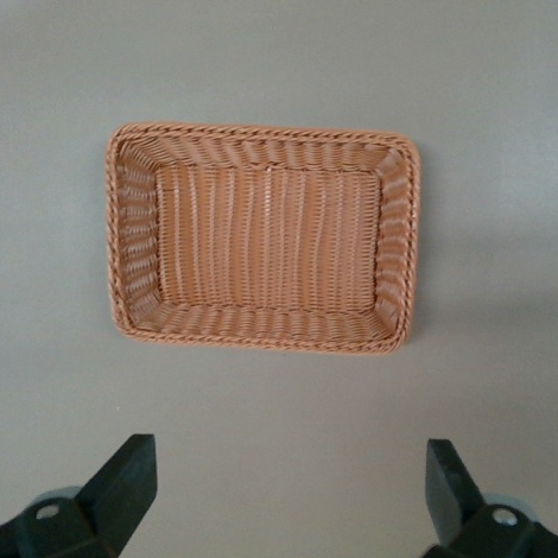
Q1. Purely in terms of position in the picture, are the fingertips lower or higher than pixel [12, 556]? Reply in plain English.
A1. The fingertips are higher in the picture.

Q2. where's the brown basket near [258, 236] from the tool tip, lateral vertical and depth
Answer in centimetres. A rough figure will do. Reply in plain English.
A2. 7 cm left, 9 cm up and 41 cm forward, relative to the hand.

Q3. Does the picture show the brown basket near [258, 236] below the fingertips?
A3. No.

